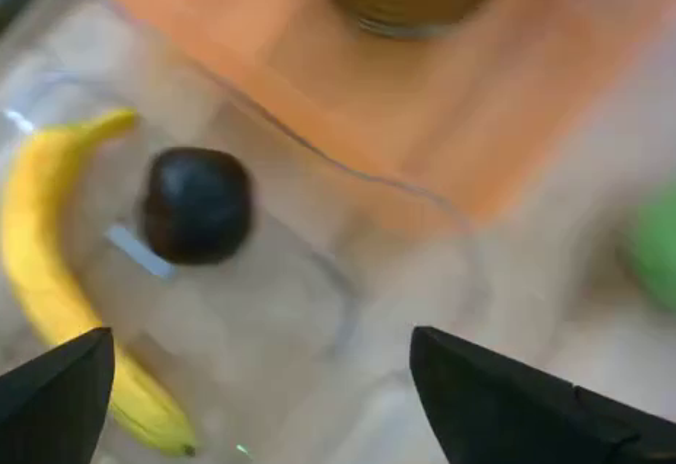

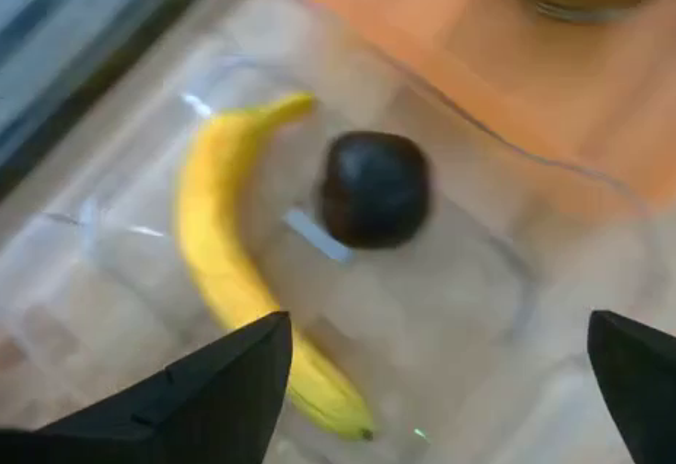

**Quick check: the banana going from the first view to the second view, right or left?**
Right.

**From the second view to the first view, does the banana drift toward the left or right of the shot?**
Left.

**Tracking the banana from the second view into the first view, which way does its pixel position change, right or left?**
Left.

